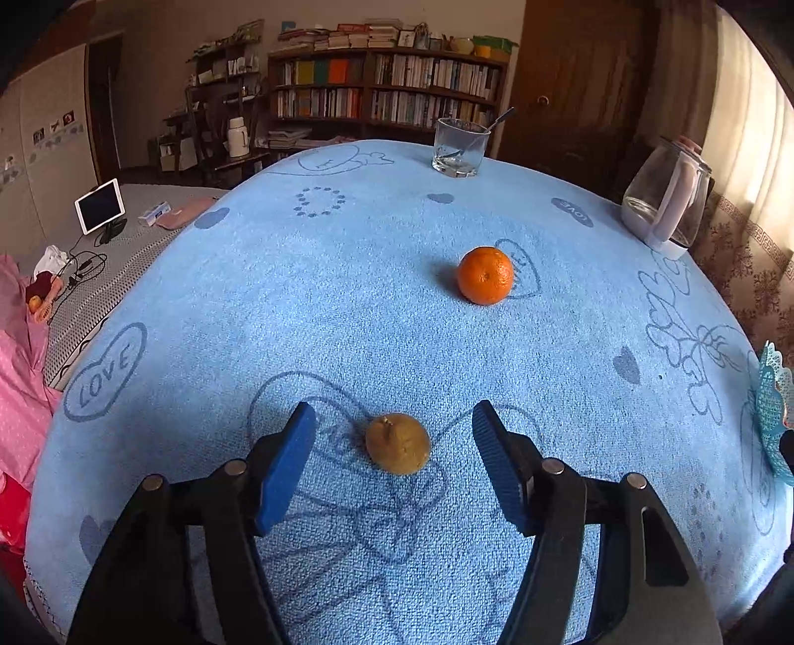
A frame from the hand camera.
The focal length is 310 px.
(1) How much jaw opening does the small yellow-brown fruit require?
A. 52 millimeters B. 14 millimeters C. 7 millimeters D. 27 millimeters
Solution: D
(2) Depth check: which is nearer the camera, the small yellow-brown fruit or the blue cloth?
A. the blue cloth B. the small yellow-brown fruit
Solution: B
